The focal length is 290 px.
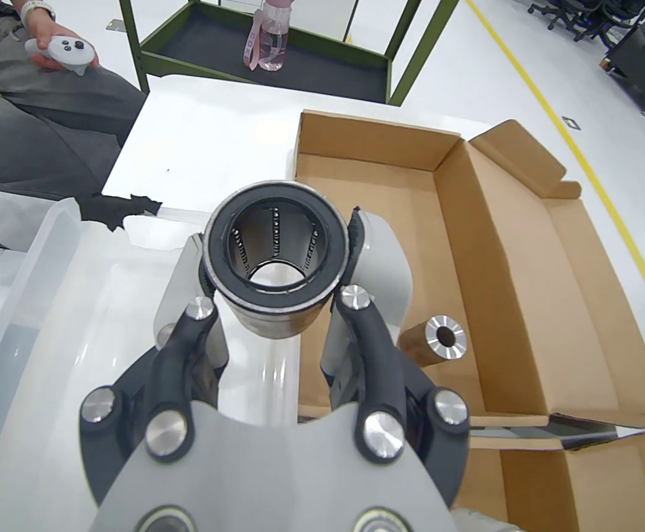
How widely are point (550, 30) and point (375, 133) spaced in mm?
3939

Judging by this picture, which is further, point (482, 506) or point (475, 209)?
point (475, 209)

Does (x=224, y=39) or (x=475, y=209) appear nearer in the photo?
(x=475, y=209)

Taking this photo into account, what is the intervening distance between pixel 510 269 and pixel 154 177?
411 millimetres

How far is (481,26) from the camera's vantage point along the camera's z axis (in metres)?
2.304

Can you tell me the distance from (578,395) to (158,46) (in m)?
1.050

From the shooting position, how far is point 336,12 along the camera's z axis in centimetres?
144.3

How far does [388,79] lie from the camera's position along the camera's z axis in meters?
0.794

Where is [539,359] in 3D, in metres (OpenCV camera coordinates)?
(0.188, 0.081, 0.269)

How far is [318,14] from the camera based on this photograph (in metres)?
1.444

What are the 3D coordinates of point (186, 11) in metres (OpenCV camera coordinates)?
(-0.410, -0.771, 0.738)

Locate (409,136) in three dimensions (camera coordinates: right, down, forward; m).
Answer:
(0.112, -0.167, 0.369)

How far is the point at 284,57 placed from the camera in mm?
793

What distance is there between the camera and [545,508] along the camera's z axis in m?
0.242

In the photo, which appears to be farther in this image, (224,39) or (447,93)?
(447,93)

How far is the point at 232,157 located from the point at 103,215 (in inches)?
7.80

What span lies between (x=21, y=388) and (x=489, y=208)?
484 millimetres

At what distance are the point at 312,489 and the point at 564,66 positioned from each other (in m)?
3.555

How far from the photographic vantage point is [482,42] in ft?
7.029

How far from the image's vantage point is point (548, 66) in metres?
2.240

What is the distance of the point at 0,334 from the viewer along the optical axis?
15.6cm

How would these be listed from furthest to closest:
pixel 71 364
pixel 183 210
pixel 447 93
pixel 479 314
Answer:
pixel 447 93, pixel 479 314, pixel 71 364, pixel 183 210

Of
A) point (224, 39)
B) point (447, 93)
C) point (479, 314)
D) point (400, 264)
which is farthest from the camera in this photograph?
point (447, 93)
